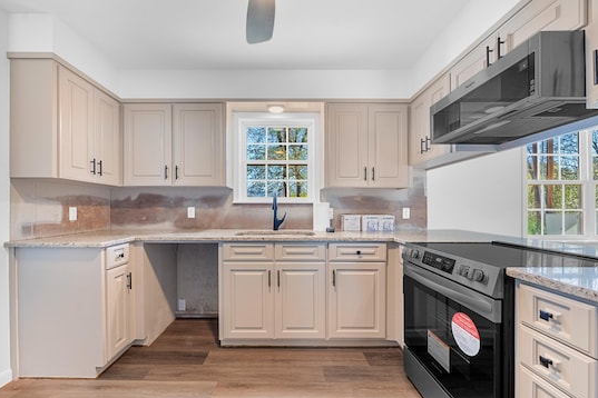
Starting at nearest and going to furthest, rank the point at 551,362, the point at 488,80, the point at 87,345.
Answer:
the point at 551,362
the point at 488,80
the point at 87,345

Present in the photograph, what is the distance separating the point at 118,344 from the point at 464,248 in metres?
2.48

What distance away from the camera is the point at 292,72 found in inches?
138

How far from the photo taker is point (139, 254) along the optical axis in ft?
10.1

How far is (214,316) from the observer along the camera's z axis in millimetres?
3867

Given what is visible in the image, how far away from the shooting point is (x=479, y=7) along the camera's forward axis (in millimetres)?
2239

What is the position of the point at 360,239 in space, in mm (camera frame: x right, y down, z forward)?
(493, 327, 2988)

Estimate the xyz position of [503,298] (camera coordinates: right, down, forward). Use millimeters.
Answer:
(808, 393, 1445)

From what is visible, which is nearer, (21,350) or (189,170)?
(21,350)

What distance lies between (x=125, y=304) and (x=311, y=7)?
250 centimetres

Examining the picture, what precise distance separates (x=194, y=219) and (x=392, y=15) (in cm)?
257

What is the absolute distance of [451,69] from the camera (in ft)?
8.63

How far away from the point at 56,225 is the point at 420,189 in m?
3.23

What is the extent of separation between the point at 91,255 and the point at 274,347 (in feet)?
5.06

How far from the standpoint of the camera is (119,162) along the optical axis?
11.6 ft

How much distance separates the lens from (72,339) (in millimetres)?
2544

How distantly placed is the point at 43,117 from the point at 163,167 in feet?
3.62

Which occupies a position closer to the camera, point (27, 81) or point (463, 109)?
point (463, 109)

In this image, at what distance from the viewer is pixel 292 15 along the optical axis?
256cm

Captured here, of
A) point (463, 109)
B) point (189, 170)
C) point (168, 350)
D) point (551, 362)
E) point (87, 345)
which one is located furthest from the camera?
point (189, 170)

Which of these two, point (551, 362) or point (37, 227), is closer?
point (551, 362)

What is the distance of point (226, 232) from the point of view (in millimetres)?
3452

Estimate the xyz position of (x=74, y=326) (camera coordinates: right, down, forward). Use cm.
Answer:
(-151, 86, 254)
